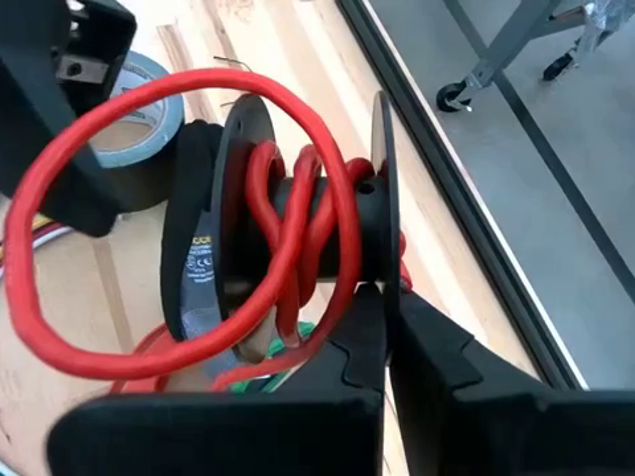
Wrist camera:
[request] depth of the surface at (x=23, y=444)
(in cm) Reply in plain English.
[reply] The camera's distance to the surface at (x=23, y=444) comes out to 29.1 cm.
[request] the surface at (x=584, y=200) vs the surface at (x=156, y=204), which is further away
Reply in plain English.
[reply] Looking at the surface at (x=584, y=200) and the surface at (x=156, y=204), the one further back is the surface at (x=584, y=200).
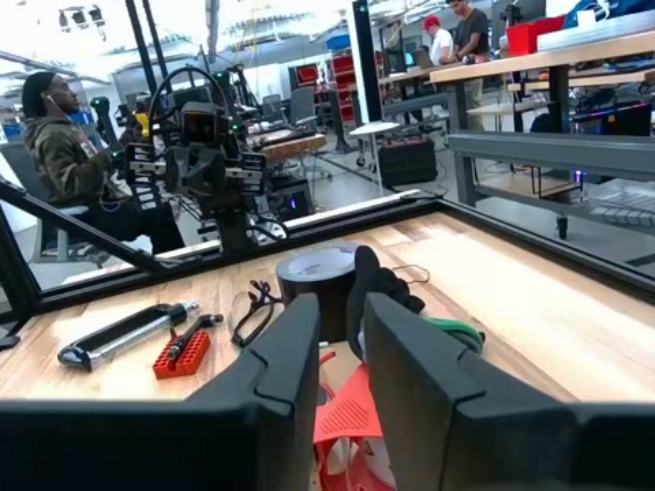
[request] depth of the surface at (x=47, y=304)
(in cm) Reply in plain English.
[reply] The camera's distance to the surface at (x=47, y=304) comes out to 70.1 cm.
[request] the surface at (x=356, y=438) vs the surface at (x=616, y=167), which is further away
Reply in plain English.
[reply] Looking at the surface at (x=356, y=438) and the surface at (x=616, y=167), the one further back is the surface at (x=616, y=167).
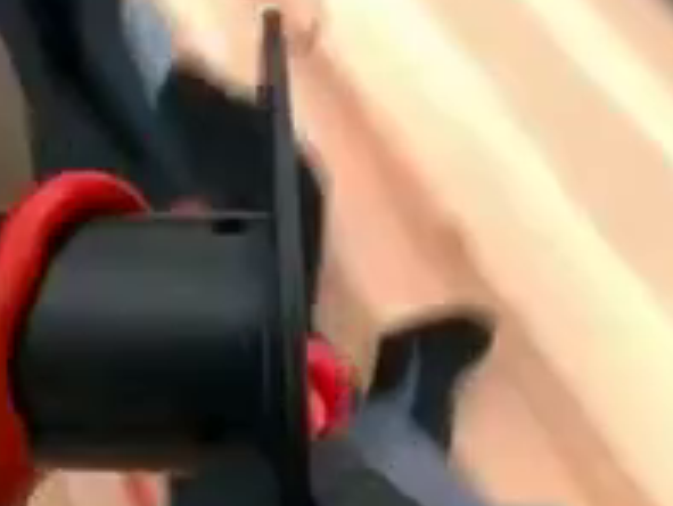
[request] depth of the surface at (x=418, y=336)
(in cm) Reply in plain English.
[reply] The camera's distance to the surface at (x=418, y=336) comes out to 36.4 cm.
